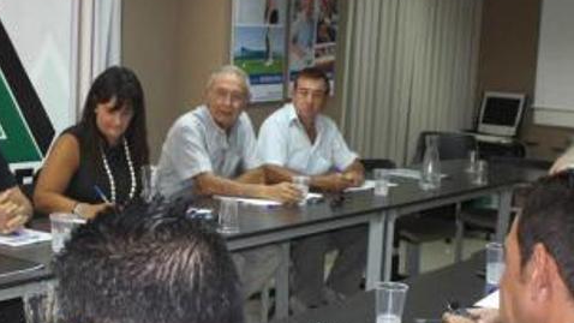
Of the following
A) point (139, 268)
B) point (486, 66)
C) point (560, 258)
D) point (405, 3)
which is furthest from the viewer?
point (486, 66)

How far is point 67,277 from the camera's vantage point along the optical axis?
1.05 metres

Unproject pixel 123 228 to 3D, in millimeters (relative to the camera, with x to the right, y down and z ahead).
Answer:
(-187, 77, 1054)

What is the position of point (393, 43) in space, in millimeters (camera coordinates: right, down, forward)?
(856, -952, 7668)

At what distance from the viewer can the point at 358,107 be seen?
24.1 feet

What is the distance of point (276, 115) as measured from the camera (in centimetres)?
488

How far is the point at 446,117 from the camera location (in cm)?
879

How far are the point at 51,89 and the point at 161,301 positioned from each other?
4190 mm

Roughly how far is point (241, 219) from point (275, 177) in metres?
0.98

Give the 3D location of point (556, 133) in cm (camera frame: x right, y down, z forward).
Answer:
(251, -25, 892)

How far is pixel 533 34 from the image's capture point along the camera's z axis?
8976 mm

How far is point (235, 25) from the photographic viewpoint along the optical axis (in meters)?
5.76

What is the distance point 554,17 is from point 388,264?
5.02 metres

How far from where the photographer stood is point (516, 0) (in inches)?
355

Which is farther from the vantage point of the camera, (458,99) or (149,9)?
(458,99)

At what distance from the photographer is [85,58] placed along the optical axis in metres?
5.16

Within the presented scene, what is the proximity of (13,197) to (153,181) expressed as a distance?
1.77ft

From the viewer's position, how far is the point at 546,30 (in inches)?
349

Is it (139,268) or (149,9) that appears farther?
(149,9)

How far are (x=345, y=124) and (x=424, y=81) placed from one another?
1373 millimetres

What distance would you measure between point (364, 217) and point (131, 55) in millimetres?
2037

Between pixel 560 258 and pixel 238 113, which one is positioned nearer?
pixel 560 258

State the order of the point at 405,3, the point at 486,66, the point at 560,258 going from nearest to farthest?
the point at 560,258
the point at 405,3
the point at 486,66
